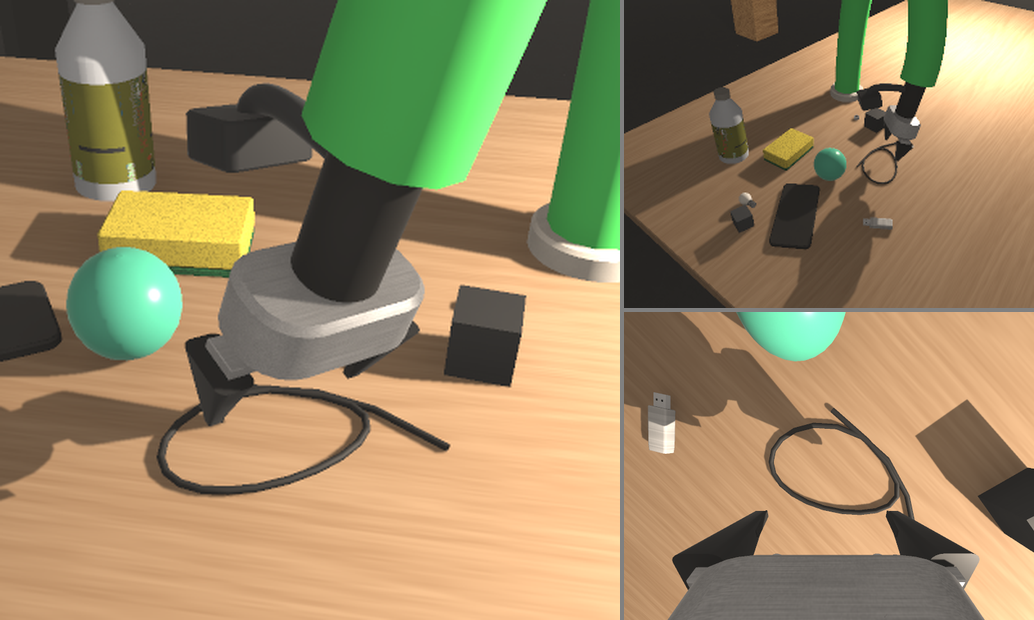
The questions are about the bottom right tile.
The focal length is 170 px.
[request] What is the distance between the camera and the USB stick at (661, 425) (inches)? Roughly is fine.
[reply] Depth: 6 inches.
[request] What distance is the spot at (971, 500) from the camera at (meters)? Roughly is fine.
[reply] 0.14 meters from the camera.
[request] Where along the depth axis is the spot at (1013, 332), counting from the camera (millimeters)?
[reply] I'd say 116 millimeters.
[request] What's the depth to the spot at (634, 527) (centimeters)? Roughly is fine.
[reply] About 19 centimeters.
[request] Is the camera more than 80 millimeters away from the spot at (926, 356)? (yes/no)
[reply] yes
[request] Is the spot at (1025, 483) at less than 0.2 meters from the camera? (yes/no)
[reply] yes
